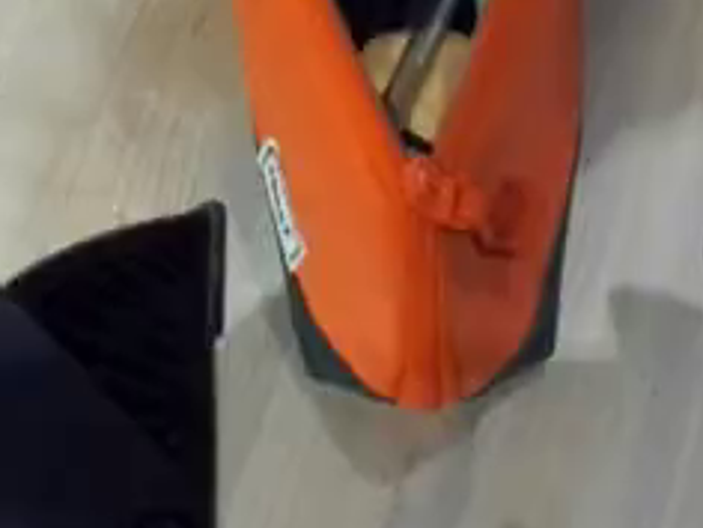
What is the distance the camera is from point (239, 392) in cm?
35.5

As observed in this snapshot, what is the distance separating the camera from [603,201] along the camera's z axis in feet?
1.180

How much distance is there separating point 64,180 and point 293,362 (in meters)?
0.103

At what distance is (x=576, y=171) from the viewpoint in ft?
1.134

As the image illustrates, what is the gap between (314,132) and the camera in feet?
0.908

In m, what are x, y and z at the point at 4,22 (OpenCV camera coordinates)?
(-0.127, -0.088, 0.383)

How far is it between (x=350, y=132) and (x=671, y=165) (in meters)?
0.139

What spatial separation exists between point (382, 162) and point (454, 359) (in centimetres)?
6.0

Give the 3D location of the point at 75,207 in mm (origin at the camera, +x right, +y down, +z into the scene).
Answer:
(-96, -19, 369)

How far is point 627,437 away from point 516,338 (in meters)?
0.061

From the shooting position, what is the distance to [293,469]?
0.350m

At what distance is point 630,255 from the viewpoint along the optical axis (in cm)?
35.6

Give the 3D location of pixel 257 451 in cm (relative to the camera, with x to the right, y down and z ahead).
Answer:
(-3.1, 6.0, 35.1)

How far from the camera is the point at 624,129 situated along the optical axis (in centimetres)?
36.4

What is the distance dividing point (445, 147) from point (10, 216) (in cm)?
17.6

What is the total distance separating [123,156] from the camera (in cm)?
37.1

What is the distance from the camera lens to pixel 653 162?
361mm
